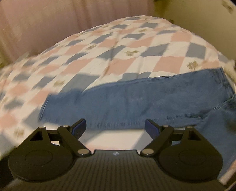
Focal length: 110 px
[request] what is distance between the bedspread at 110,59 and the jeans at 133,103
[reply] Roughly 29.9 centimeters.
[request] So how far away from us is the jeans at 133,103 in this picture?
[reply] It's roughly 37.1 centimeters from the lens.
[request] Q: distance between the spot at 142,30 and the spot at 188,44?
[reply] It comes to 40.9 centimeters.
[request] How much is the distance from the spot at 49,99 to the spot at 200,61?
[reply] Approximately 81.0 centimeters.
